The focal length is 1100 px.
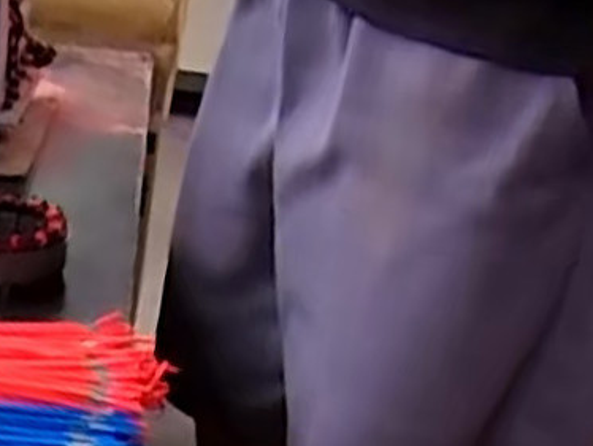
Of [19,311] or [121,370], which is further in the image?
[19,311]

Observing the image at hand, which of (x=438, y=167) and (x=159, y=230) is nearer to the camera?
(x=438, y=167)

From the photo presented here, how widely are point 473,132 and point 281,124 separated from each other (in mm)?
150

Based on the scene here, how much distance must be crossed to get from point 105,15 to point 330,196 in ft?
2.705

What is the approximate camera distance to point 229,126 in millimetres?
758

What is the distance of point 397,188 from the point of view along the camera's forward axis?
0.571 m

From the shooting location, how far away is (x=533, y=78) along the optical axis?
0.536 meters

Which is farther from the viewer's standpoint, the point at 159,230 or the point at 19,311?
the point at 159,230

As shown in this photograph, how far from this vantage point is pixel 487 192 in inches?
21.84

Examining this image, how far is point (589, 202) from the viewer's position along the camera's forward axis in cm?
56.3

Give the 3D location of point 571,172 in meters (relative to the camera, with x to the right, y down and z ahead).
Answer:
(0.133, -0.024, 0.559)

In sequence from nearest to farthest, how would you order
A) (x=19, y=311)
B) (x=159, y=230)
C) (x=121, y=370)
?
(x=121, y=370)
(x=19, y=311)
(x=159, y=230)

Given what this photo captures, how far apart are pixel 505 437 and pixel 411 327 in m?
0.088

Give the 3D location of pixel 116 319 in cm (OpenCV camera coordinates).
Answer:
(-9.9, 5.3, 59.8)

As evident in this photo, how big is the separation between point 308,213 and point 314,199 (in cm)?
1.2

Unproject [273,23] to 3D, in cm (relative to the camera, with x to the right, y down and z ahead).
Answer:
(-1.5, -12.2, 69.7)

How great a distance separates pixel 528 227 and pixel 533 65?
7.7 cm

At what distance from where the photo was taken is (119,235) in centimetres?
76.4

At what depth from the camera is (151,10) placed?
135.5 centimetres

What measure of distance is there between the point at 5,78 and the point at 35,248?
0.264 metres

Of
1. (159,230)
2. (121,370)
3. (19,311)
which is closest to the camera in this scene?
(121,370)

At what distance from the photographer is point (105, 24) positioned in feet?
4.486

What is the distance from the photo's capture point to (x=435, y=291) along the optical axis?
0.558 meters
